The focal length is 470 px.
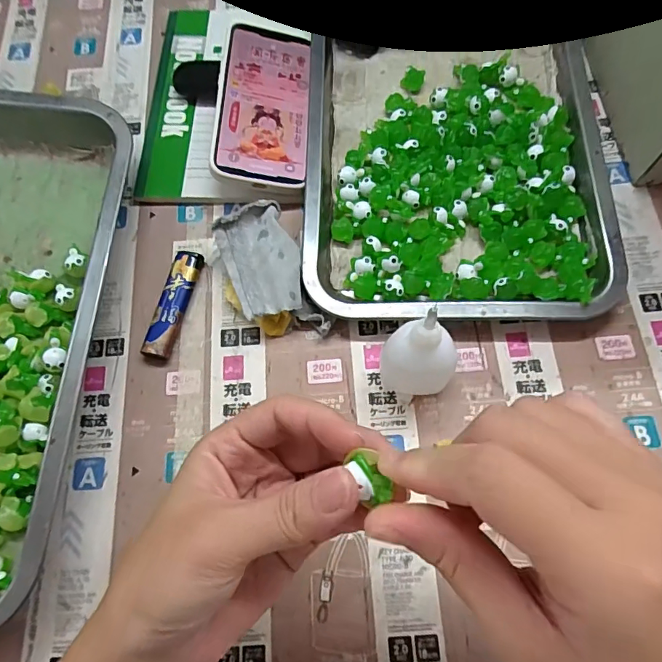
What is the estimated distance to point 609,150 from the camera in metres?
0.371

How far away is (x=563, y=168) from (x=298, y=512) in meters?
0.308

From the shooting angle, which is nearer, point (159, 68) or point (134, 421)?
point (134, 421)

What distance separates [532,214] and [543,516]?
0.881 feet

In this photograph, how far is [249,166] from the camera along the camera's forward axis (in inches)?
13.57

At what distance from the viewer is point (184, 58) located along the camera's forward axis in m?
0.417

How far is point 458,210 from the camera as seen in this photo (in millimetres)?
338

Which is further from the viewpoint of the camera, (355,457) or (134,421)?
(134,421)

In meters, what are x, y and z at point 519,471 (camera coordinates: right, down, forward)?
(0.051, 0.038, 0.127)

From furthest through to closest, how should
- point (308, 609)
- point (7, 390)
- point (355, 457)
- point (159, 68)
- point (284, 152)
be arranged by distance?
point (159, 68) → point (284, 152) → point (7, 390) → point (308, 609) → point (355, 457)

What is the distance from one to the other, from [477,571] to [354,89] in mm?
382

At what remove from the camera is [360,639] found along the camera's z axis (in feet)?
0.860

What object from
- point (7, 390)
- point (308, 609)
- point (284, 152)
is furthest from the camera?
point (284, 152)

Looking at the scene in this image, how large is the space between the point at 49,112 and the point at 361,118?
0.244m

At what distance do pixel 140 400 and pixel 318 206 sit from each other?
0.597ft

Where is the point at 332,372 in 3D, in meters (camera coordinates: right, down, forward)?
(0.001, 0.027, 0.315)

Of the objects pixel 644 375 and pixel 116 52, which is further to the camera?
pixel 116 52

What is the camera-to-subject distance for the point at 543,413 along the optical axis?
0.154 meters

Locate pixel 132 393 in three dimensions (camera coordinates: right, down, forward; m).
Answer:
(-0.134, 0.042, 0.319)

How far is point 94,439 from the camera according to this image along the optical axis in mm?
311

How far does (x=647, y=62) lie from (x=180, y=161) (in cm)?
34.7

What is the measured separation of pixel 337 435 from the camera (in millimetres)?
173

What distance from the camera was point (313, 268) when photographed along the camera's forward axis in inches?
12.72
